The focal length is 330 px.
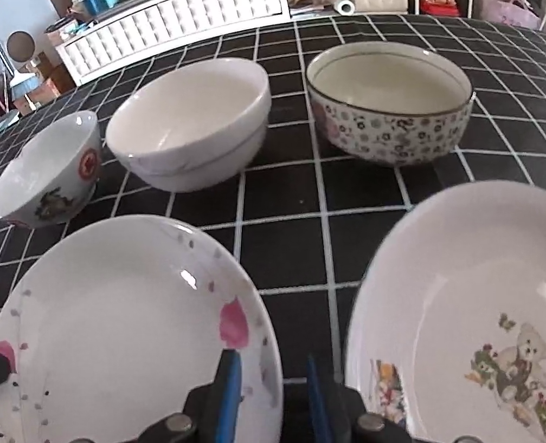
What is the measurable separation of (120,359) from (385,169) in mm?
196

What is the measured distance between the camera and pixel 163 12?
129.9cm

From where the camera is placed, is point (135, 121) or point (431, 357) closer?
point (431, 357)

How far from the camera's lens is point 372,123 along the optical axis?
16.2 centimetres

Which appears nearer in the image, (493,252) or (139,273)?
(493,252)

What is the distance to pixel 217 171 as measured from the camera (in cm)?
19.2

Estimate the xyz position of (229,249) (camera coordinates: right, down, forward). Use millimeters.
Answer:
(-26, 16, 191)

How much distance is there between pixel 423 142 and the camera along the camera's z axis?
0.535 feet

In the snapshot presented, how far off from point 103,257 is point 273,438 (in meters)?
0.14

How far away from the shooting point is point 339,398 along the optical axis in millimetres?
82

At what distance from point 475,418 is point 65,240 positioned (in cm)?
23.6

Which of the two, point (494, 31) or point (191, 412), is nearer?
point (191, 412)

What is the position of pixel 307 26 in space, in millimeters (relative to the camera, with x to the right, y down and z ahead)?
(45, -270, 397)

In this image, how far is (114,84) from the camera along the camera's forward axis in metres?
0.41

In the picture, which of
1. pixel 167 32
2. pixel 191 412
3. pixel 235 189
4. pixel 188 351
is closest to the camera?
pixel 191 412

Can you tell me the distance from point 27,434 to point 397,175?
0.28 m

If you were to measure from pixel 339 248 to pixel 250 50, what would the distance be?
1.000 feet

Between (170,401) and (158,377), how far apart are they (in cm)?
1.4

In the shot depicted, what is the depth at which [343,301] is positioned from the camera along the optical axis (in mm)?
159

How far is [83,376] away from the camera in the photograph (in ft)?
0.49

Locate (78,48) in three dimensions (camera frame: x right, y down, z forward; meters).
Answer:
(-0.986, -0.948, 1.342)

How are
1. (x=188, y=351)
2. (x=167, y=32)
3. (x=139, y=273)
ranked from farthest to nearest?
(x=167, y=32) > (x=139, y=273) > (x=188, y=351)

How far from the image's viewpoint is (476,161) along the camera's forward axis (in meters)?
0.20
